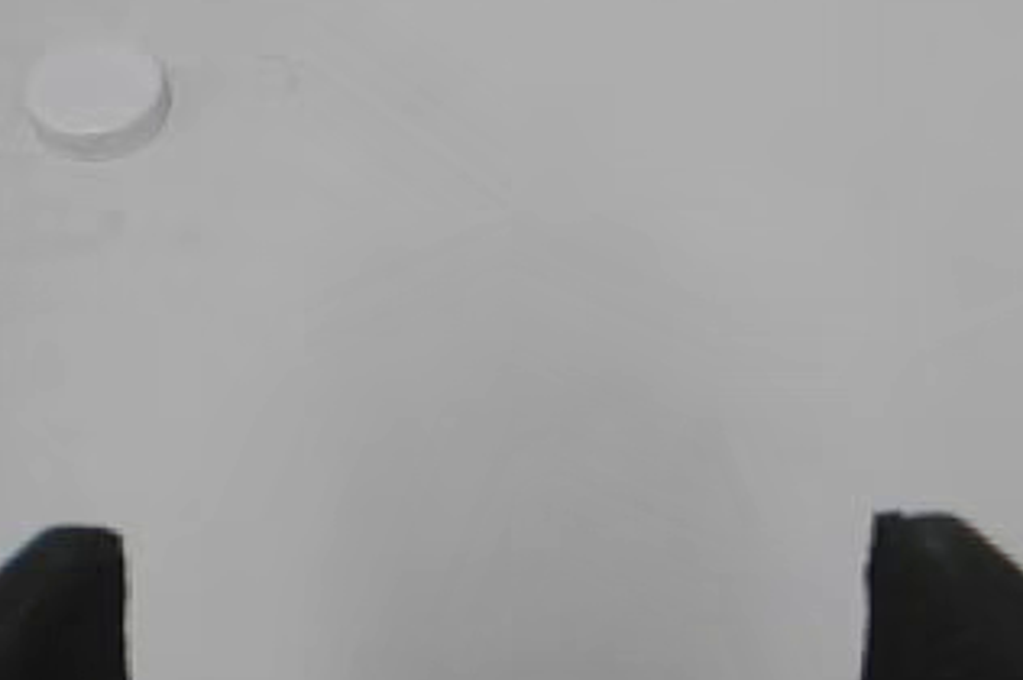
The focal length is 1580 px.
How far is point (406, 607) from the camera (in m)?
0.359
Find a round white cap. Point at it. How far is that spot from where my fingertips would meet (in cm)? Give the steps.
Where the fingertips would meet: pixel (503, 638), depth ≈ 12.1 cm
Round white cap: pixel (98, 98), depth ≈ 43.7 cm
Forward = object depth − fingertip depth = 43.7 − 12.1 = 31.6 cm
Right of the fingertips ≈ -11.4 cm
Down from the fingertips ≈ -8.2 cm
Total distance = √(forward² + right² + down²) = √(31.6² + (-11.4)² + (-8.2)²) = 34.6 cm
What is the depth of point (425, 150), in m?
0.436
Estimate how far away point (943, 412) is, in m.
0.392
